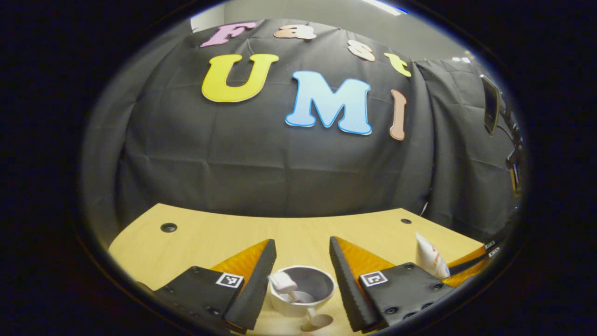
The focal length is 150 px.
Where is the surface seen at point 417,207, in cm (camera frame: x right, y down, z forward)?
(82.5, 27.1, 78.3)

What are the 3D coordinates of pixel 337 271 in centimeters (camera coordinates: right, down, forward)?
(2.9, 8.6, 8.9)

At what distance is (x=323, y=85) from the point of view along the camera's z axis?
58.1 centimetres

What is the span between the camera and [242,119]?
541mm

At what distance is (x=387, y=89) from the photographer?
62.8 cm

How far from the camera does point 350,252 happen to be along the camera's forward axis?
0.104 m

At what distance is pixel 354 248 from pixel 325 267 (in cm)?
25.3

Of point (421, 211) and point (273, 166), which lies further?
point (421, 211)

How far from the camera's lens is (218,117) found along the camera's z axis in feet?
1.700

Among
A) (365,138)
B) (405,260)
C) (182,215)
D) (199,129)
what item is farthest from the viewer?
(365,138)

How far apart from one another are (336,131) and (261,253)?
2.030ft

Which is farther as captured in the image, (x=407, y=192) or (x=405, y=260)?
(x=407, y=192)

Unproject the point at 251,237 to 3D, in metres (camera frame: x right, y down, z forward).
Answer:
(-0.143, 0.214, 0.384)

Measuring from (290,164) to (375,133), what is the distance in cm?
45.6

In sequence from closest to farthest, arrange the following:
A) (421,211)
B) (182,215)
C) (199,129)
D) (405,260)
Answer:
(405,260) < (182,215) < (199,129) < (421,211)

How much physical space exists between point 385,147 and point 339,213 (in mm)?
445

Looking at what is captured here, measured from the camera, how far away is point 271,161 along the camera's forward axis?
584 mm

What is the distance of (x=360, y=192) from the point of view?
0.674 m

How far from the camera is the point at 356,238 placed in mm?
424

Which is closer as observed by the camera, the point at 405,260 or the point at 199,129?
the point at 405,260

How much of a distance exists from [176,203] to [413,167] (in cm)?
132.1

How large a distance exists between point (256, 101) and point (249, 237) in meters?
0.581

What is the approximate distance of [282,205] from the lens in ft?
2.009
